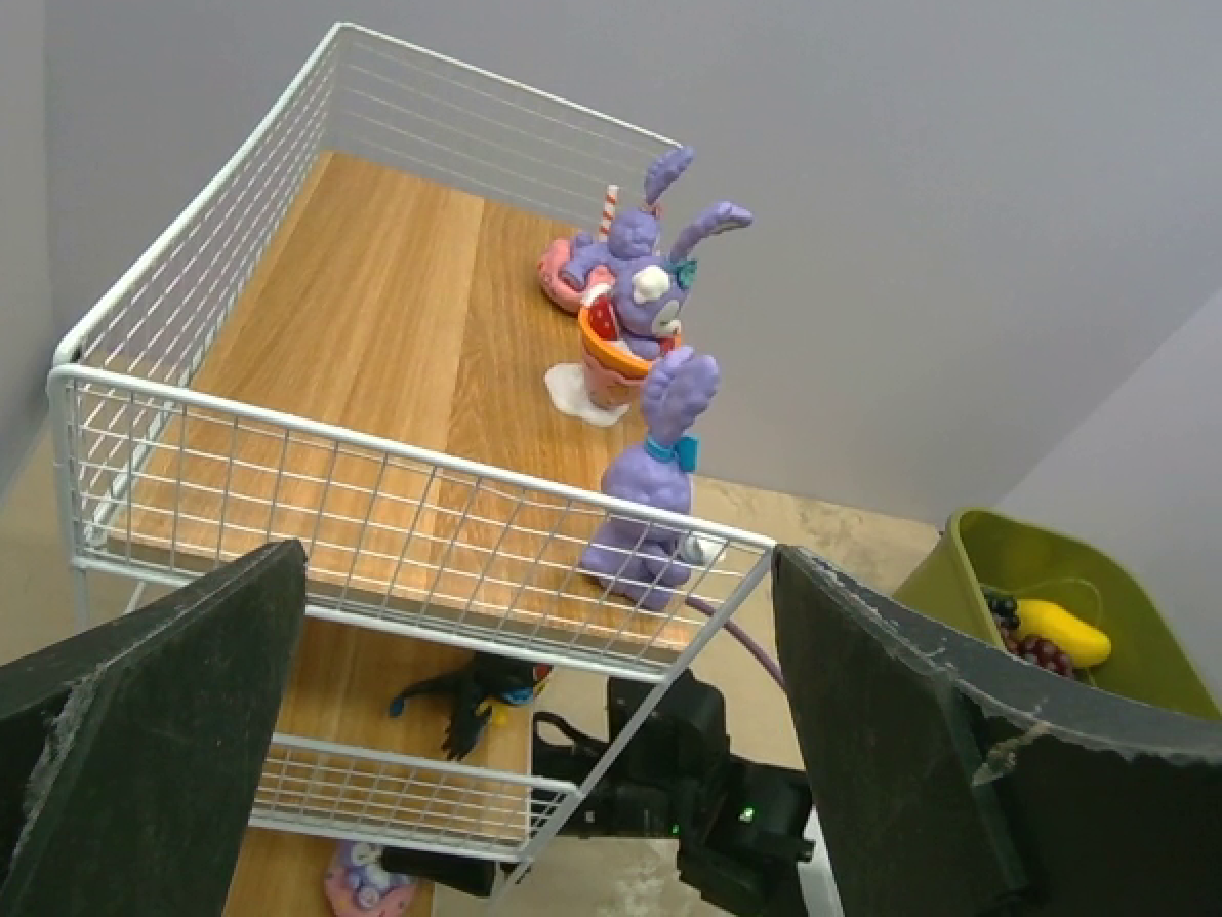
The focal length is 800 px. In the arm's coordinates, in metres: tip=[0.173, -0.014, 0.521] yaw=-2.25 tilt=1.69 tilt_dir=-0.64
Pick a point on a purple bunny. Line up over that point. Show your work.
Purple bunny: pixel (632, 556)
Spot straight below the gripper: (421, 779)
Error right in the picture: about 0.051 m
Error up in the picture: about 0.064 m
Picture right, in the arm's axes = (cos(yaw), sin(yaw)) = (cos(-2.25), sin(-2.25)) = (-0.628, -0.778)
Picture up, in the arm's axes = (-sin(yaw), cos(yaw)) = (0.778, -0.628)
Move = error right * picture right + error up * picture up = 0.051 * (-0.628, -0.778) + 0.064 * (0.778, -0.628) = (0.018, -0.080) m
New position = tip + move = (0.173, -0.014) + (0.018, -0.080) = (0.191, -0.094) m
Distance to move = sqrt(0.018^2 + (-0.080)^2) = 0.082 m
Lined up before the move (within 0.02 m)? 0.082 >= 0.02, so no
